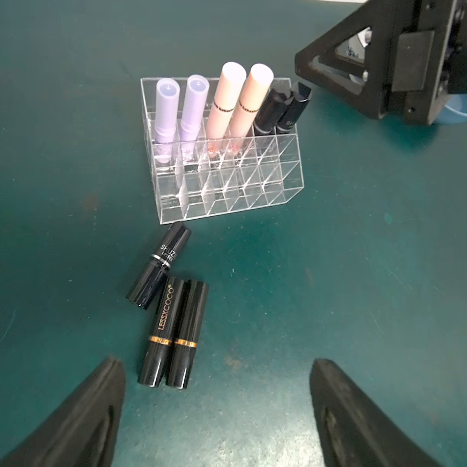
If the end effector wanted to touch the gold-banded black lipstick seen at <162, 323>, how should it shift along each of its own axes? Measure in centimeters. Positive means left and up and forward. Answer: (+4.4, -7.2, +9.2)
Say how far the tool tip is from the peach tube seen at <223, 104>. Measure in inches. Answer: 6.4
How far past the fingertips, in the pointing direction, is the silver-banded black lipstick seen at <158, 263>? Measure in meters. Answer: 0.125
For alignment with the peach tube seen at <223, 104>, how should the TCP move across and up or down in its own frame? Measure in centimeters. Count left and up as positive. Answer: (-0.4, +7.7)
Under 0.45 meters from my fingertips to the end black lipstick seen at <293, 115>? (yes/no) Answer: Yes
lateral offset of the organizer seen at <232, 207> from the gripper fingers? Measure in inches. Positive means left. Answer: -0.6
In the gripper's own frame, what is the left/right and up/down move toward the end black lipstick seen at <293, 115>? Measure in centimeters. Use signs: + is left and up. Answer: (-6.0, +6.8)
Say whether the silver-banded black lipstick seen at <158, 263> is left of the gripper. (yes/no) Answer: Yes
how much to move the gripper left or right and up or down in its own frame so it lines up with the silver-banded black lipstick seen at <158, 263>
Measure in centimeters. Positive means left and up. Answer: (+5.1, -4.0)
